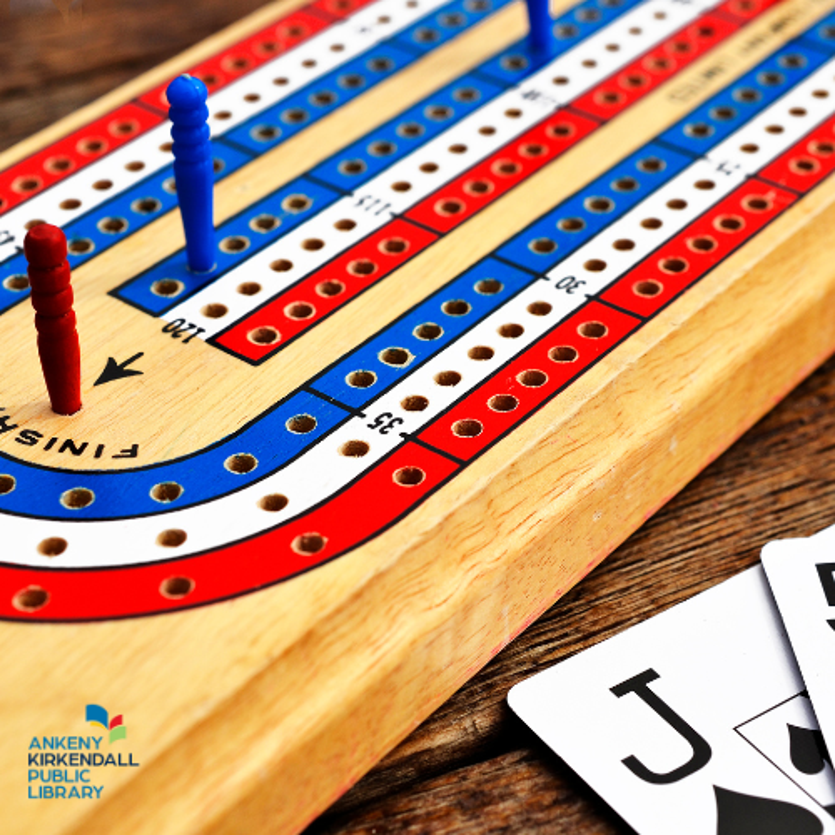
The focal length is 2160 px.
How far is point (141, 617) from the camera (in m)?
0.32
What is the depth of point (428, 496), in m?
0.34
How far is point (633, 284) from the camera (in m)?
0.38
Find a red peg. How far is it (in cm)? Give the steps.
Pixel: (54, 316)
Endpoints: (42, 224), (67, 413)
Size in the image = sqrt((67 - 42)^2 + (413 - 224)^2) = 191 px
Real size: about 3.0 cm
Depth = focal length * real size / size in the image = 2160 * 3.0 / 191 = 33.9 cm
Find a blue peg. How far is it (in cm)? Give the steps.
Pixel: (192, 169)
Endpoints: (184, 75), (202, 271)
Size in the image = sqrt((202 - 184)^2 + (271 - 75)^2) = 197 px
Real size: about 3.3 cm
Depth = focal length * real size / size in the image = 2160 * 3.3 / 197 = 36.2 cm
